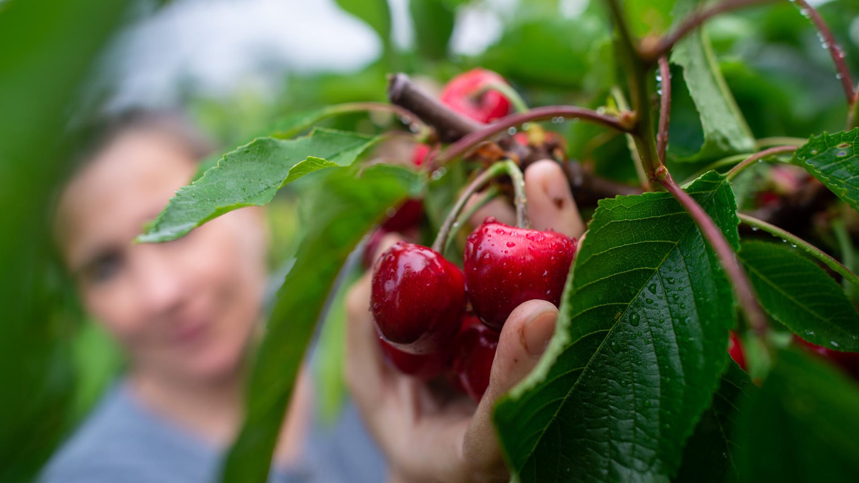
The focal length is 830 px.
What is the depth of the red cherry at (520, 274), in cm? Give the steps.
Edges: (463, 252), (575, 252)
Real size ~ 2.4 cm
Size in the image = 575 - 463 = 112 px
Depth = focal length * real size / size in the image = 830 * 2.4 / 112 = 17.8 cm
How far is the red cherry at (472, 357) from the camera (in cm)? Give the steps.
Edges: (468, 314), (478, 400)
Real size ~ 2.0 cm
Size in the image = sqrt((478 - 468)**2 + (400 - 314)**2) = 87 px
Depth = focal length * real size / size in the image = 830 * 2.0 / 87 = 19.1 cm
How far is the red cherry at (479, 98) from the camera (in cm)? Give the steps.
Edges: (440, 100), (509, 101)
Real size ~ 2.1 cm
Size in the image = sqrt((509 - 440)**2 + (101 - 100)**2) = 69 px
Depth = focal length * real size / size in the image = 830 * 2.1 / 69 = 25.3 cm
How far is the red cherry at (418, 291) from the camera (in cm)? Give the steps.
Edges: (417, 244), (417, 355)
Real size ~ 2.4 cm
Size in the image = 355 - 244 = 111 px
Depth = focal length * real size / size in the image = 830 * 2.4 / 111 = 17.9 cm
